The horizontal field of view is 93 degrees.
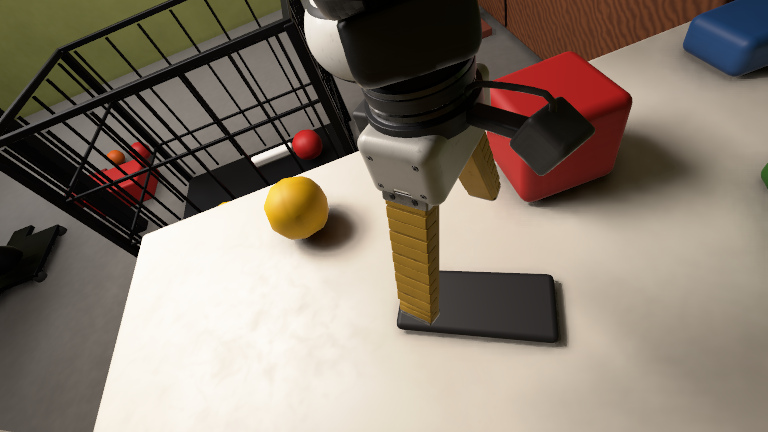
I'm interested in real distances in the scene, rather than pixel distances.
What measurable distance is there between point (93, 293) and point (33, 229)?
3.176 ft

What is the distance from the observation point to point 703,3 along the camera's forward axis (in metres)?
1.024

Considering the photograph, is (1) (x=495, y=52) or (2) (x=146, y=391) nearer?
(2) (x=146, y=391)

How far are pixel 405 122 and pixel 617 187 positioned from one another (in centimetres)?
41.3

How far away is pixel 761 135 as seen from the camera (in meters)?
0.468

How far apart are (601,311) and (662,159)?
242mm

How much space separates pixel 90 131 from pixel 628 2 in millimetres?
3911

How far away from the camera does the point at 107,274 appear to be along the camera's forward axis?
1983 millimetres

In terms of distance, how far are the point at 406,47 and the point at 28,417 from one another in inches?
89.96

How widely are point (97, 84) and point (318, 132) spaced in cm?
107.6

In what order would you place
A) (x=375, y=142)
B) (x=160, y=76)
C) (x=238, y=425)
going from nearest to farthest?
1. (x=375, y=142)
2. (x=238, y=425)
3. (x=160, y=76)

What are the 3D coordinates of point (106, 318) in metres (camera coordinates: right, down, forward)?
(-1.362, 0.503, 1.789)

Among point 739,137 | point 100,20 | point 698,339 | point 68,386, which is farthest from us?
point 100,20

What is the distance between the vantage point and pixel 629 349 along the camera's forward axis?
14.49 inches

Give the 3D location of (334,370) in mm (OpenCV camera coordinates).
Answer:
(-60, 186, 438)

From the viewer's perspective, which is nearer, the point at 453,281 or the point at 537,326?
the point at 537,326

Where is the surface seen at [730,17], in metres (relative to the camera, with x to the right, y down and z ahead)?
(0.500, -0.286, 0.526)

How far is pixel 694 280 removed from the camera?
0.389 metres

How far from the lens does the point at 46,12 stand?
327.2 cm

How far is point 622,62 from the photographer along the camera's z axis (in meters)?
0.619

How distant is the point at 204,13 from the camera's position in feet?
11.685

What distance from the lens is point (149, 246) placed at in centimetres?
67.2

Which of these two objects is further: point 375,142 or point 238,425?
point 238,425
